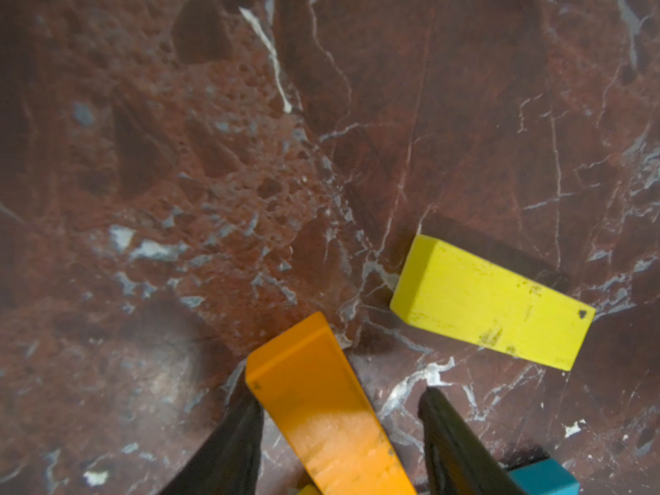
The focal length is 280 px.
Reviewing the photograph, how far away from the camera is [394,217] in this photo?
0.10 metres

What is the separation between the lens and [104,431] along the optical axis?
0.293 feet

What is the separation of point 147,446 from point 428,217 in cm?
12.0

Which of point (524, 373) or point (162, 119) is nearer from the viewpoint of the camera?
point (162, 119)

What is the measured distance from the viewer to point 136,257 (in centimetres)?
8.3

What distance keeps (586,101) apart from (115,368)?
0.645 ft

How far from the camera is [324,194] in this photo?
9.2 centimetres

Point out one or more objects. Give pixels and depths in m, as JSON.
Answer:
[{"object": "orange block", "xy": [326, 411], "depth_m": 0.086}]

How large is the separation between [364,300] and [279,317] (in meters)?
0.03

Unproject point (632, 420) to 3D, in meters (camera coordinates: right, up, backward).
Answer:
(0.186, -0.100, -0.162)

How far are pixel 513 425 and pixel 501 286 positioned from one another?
0.275 feet

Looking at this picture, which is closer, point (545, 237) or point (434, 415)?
point (434, 415)

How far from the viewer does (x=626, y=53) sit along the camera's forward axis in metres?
0.11

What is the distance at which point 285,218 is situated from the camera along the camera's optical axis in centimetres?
9.0

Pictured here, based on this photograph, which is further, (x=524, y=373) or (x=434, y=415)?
(x=524, y=373)

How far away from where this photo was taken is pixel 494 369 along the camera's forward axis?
0.12 m

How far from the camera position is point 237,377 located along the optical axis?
0.10 meters

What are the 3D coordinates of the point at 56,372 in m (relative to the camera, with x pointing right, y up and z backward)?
(-0.078, -0.034, -0.083)
